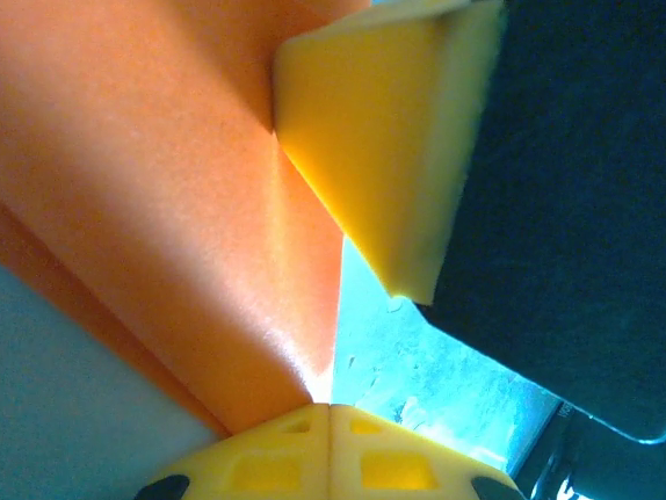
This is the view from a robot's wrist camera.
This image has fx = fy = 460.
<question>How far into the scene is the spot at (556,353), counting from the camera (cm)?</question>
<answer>5.3 cm or so.</answer>
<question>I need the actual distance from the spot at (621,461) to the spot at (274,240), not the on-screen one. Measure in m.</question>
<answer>The distance is about 0.319 m.</answer>
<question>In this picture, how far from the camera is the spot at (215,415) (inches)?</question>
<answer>Approximately 3.0 in.</answer>
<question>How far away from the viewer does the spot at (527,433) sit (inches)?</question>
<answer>The camera is 10.1 in from the spot at (527,433).</answer>
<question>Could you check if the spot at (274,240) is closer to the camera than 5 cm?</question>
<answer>No</answer>
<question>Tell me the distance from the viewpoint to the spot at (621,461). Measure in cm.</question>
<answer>The depth is 28.9 cm.</answer>
